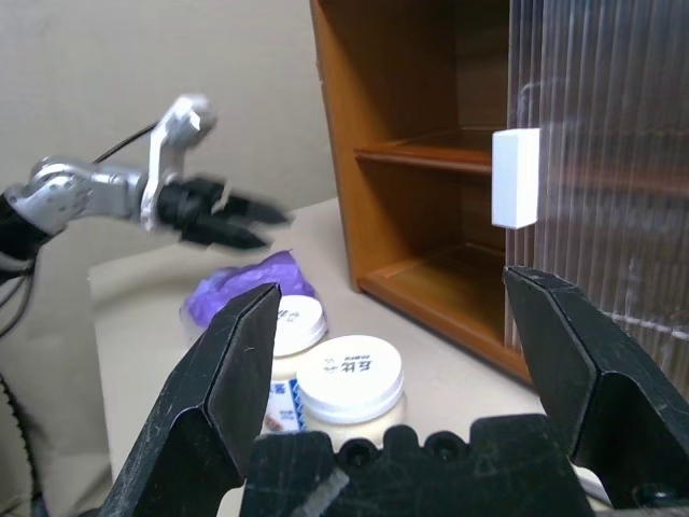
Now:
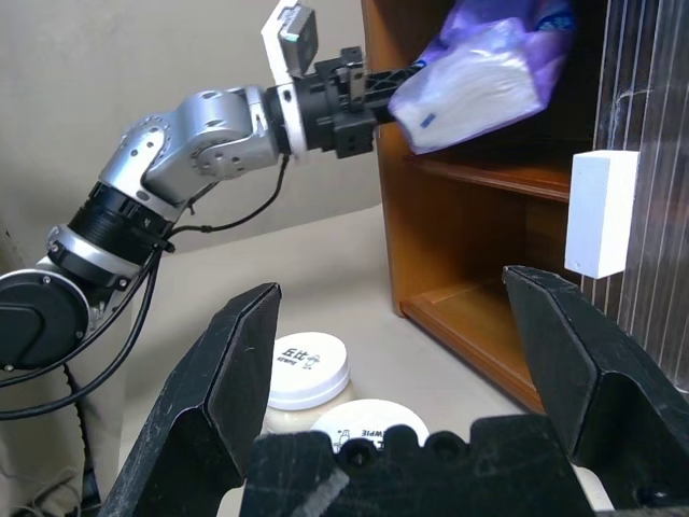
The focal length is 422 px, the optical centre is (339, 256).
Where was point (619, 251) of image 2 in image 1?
[531, 207]
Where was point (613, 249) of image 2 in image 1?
[525, 206]
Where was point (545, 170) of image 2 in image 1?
[472, 150]
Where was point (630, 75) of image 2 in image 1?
[529, 72]
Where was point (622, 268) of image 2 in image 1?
[534, 221]
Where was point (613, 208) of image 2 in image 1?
[523, 173]
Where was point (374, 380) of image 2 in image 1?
hidden
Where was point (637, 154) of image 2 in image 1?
[538, 130]
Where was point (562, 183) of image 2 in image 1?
[486, 158]
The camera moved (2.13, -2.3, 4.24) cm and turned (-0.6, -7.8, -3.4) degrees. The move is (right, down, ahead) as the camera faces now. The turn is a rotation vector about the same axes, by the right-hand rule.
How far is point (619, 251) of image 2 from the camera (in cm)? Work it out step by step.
In image 1: (531, 207)
Lens distortion: small
Corrected for the turn = (531, 207) rotated by (0.6, 7.8, 3.4) degrees = (609, 213)
Parallax in y = 213 - 251 = -38 px
Pixels from centre = 213 - 256 = -43 px
Depth = (focal length × move down - pixels from centre × move ahead) / parallax = (422 × (-2.3) - (-43) × 4.24) / (-38) = (-970.6 - (-182.32)) / (-38) = -788.28 / (-38) = 20.7 cm
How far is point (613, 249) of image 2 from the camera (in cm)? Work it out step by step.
In image 1: (525, 206)
Lens distortion: small
Corrected for the turn = (525, 206) rotated by (0.6, 7.8, 3.4) degrees = (602, 211)
Parallax in y = 211 - 249 = -38 px
Pixels from centre = 211 - 256 = -45 px
Depth = (focal length × move down - pixels from centre × move ahead) / parallax = (422 × (-2.3) - (-45) × 4.24) / (-38) = (-970.6 - (-190.8)) / (-38) = -779.8 / (-38) = 20.5 cm
